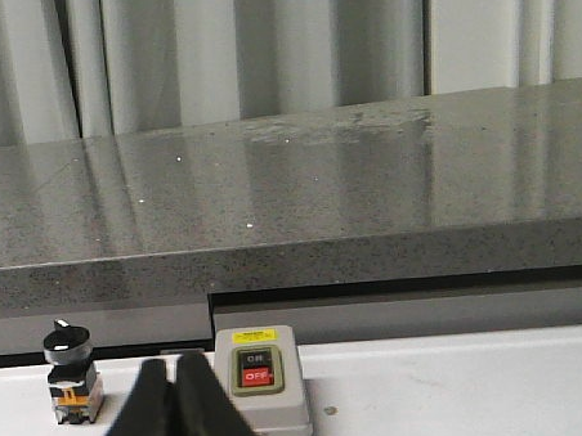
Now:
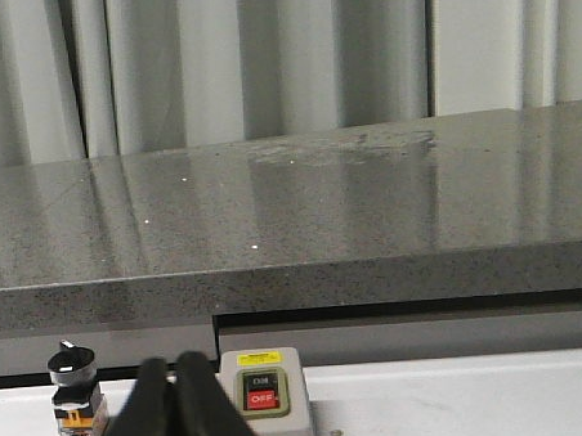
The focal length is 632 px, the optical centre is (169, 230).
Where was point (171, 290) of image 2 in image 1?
[166, 268]
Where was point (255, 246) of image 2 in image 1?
[250, 224]
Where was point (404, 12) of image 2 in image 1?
out of view
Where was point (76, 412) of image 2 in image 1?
[71, 390]
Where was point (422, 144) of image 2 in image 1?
[418, 123]
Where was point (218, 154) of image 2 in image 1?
[213, 134]
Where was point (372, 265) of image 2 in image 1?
[367, 243]
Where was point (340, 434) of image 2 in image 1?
[335, 410]
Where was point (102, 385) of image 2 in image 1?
[97, 363]
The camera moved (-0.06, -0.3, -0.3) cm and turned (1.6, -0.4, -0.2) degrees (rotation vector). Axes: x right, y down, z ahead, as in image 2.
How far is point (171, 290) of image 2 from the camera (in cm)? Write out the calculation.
In image 1: (166, 268)
Lens distortion: small
Corrected for the turn = (166, 268) rotated by (-1.6, 0.4, 0.2) degrees = (170, 286)
Parallax in y = 286 - 290 = -4 px, too small to triangulate
Depth: about 51.5 cm
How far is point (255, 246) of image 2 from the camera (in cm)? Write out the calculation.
In image 1: (250, 224)
Lens distortion: small
Corrected for the turn = (250, 224) rotated by (-1.6, 0.4, 0.2) degrees = (254, 242)
Parallax in y = 242 - 246 = -4 px, too small to triangulate
Depth: about 55.4 cm
